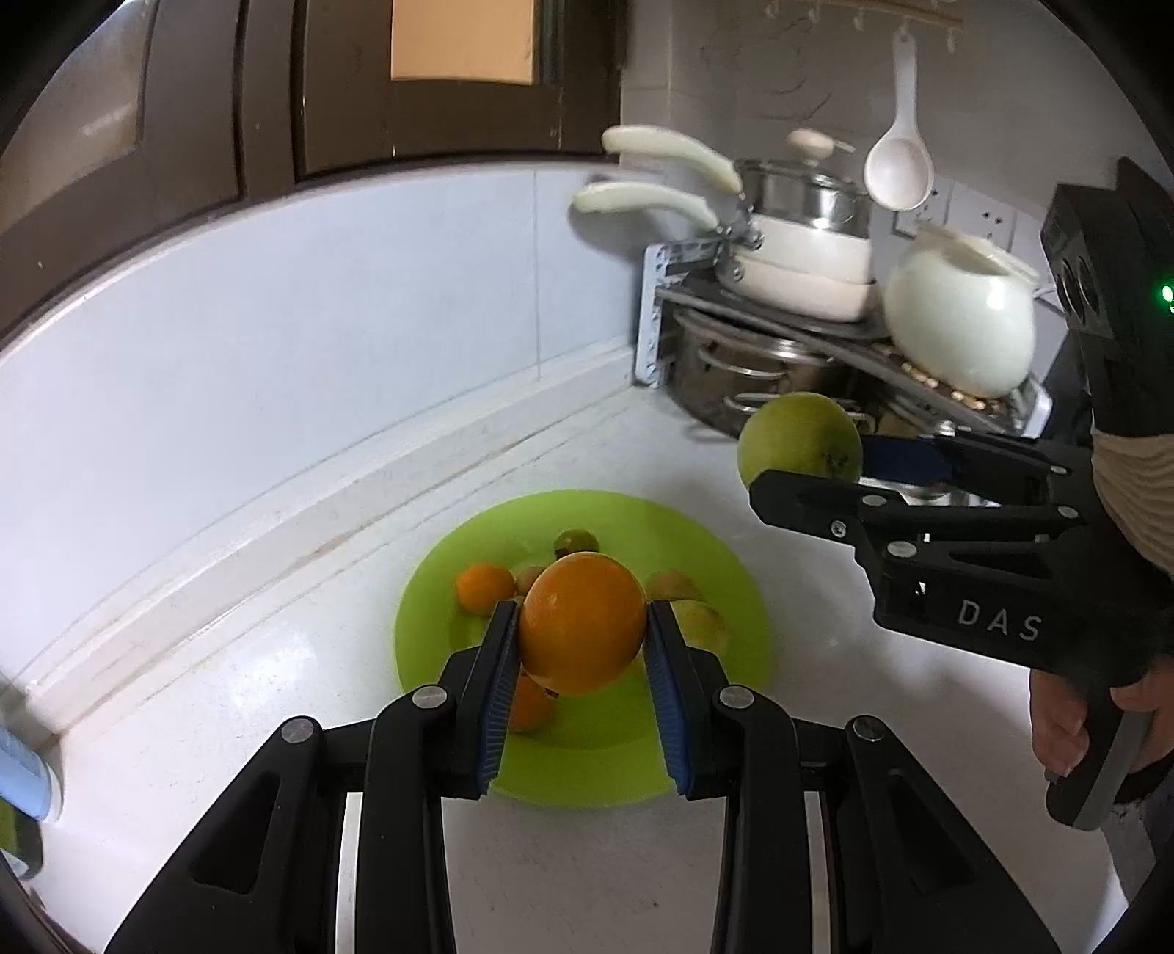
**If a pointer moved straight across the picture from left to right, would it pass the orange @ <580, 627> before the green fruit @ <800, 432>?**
Yes.

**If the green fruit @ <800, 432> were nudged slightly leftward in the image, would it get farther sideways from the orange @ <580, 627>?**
No.

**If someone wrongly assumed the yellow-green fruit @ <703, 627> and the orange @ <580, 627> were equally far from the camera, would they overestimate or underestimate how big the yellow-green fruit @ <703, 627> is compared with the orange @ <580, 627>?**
Underestimate.

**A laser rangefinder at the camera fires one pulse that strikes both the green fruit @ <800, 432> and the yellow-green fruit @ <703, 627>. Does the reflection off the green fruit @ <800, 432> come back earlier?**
Yes.

